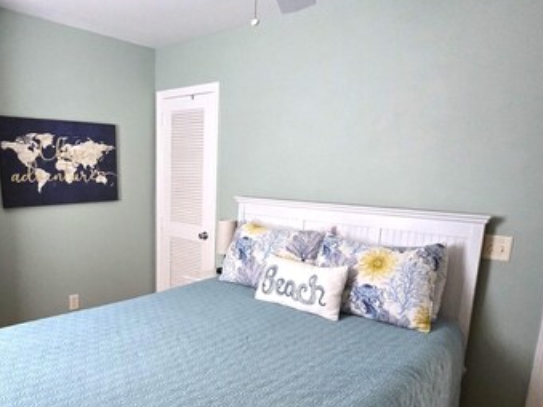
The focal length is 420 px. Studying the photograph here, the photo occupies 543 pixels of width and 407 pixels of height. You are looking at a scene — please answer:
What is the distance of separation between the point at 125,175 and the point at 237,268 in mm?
1469

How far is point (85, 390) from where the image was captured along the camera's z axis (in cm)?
123

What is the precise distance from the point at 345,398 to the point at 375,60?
1.88m

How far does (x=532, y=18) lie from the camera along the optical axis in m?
2.16

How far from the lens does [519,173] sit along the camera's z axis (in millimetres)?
2167

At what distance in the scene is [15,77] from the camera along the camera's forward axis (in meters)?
2.72

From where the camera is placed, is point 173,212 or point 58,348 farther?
point 173,212

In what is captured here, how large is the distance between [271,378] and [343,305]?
2.68ft

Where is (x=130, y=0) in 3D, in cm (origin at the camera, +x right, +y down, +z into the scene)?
(-85, -117, 262)

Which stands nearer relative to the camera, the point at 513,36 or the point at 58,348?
the point at 58,348

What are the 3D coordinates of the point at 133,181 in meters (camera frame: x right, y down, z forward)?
(-1.18, -0.17, 3.52)

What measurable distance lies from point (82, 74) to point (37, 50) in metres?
0.34

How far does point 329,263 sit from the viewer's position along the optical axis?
2.28 meters

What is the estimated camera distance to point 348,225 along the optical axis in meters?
2.56

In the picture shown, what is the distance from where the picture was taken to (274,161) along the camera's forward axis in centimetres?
296

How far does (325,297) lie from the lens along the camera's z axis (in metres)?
2.09

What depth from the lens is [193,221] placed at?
3.45 metres

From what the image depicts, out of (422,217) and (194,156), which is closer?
(422,217)

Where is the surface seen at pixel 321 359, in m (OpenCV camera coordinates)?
(0.18, 0.60, 1.59)

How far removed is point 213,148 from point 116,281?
1.39 metres

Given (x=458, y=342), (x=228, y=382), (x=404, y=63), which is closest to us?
(x=228, y=382)

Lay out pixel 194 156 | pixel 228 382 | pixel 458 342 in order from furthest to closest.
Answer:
pixel 194 156, pixel 458 342, pixel 228 382

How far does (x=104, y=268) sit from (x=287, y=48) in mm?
2132
